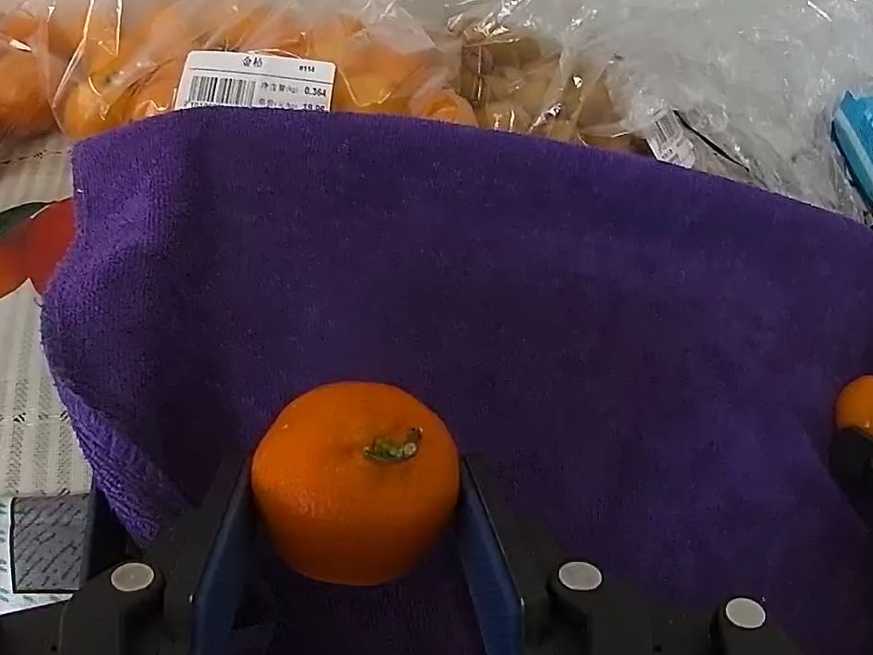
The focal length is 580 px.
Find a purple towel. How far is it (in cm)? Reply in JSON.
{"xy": [645, 336], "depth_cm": 18.1}
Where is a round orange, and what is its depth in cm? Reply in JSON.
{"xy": [355, 480], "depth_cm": 9.8}
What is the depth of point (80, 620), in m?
0.064
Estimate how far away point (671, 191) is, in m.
0.189
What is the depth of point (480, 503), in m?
0.098
